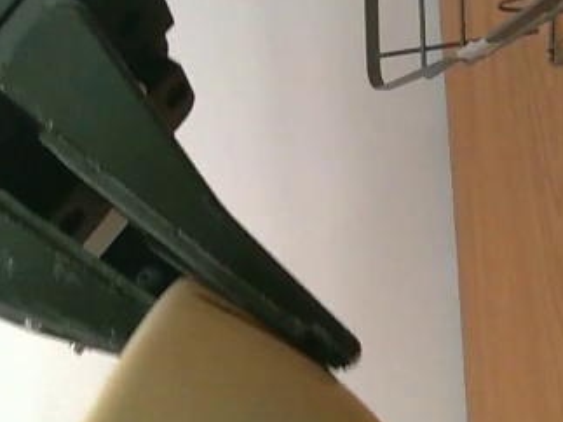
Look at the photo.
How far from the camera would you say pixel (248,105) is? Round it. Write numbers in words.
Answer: sixty-eight centimetres
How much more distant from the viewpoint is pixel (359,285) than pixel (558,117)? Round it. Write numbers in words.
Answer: eighteen centimetres
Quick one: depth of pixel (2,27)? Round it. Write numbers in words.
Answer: eleven centimetres
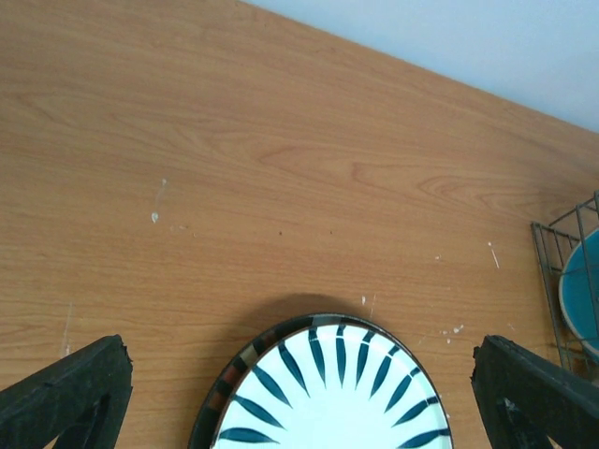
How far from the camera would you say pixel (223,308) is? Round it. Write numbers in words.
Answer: thirty centimetres
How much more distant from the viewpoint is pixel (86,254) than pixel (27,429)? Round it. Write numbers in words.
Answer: twenty-one centimetres
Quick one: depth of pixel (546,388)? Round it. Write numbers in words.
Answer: seven centimetres
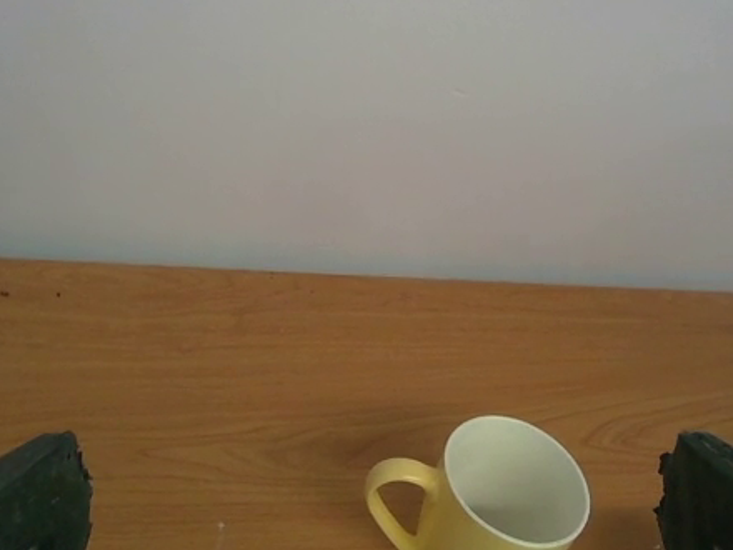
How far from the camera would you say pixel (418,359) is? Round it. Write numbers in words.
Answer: fifty-six centimetres
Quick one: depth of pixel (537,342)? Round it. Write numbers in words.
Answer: sixty-one centimetres
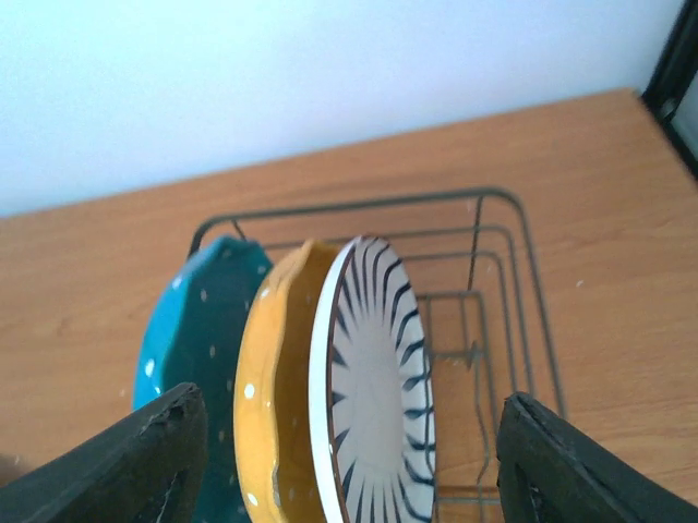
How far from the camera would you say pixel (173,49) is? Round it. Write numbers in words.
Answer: forty-three centimetres
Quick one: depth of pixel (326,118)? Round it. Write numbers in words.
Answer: fifty-one centimetres
